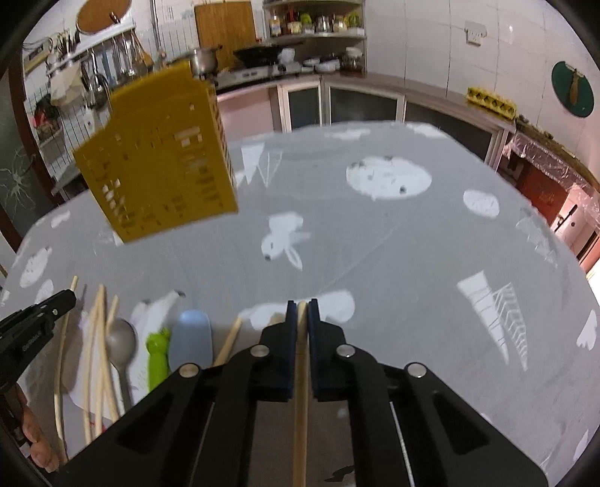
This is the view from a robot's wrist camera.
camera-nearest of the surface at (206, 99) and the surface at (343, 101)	the surface at (206, 99)
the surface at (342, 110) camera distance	1.231 m
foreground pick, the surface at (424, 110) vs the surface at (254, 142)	the surface at (254, 142)
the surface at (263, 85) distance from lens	0.953 m
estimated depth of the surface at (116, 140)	0.141 m
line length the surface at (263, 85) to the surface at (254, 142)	0.896 m
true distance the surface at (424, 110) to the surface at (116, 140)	1.188 m
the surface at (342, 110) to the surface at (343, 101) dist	0.066 m
